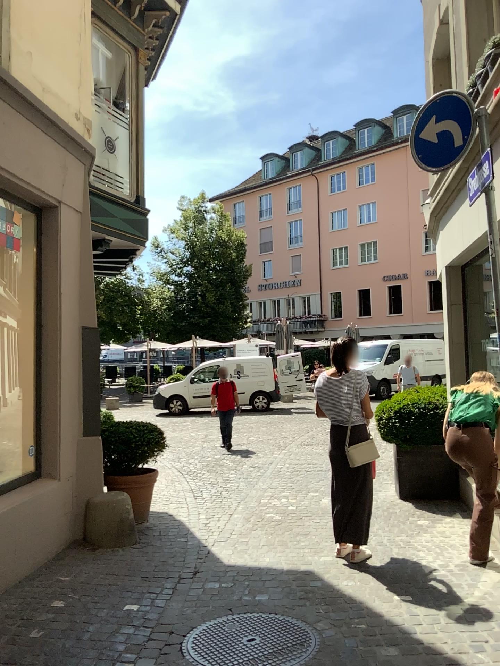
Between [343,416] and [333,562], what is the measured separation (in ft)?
3.51

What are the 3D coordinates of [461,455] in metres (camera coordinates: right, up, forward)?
(1.51, -0.90, 3.99)

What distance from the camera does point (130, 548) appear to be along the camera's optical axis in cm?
449

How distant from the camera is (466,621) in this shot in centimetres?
299

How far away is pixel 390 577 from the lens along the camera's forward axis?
369 centimetres

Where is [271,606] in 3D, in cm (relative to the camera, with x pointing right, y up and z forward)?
(12, -165, 332)

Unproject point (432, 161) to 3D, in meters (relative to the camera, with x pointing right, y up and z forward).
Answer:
(1.31, 1.23, 4.00)

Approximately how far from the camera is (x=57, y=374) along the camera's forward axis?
4.59 meters

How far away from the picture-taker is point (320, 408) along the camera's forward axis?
4383 mm

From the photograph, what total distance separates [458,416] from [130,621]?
2572mm

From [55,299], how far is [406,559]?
3.40 metres

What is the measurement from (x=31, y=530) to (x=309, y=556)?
2067 millimetres

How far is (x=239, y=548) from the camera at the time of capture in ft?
14.5

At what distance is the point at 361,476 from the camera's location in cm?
424

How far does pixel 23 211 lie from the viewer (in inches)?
173

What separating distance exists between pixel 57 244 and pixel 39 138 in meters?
0.84

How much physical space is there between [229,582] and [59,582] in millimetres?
1181

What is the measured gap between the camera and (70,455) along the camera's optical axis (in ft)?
15.3
